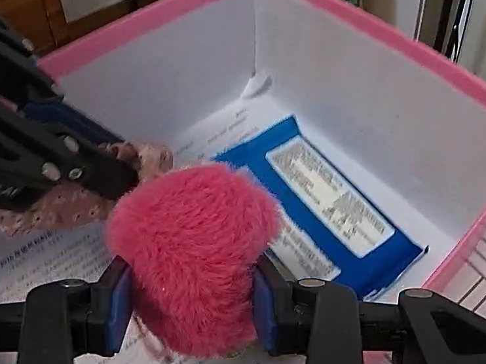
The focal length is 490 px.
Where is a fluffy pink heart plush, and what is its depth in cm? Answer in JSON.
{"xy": [194, 250], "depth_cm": 13.5}
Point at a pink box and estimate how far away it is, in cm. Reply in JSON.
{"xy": [483, 87], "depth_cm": 19.4}
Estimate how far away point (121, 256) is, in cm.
14.2
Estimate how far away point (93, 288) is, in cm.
11.5
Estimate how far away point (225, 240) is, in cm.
13.7
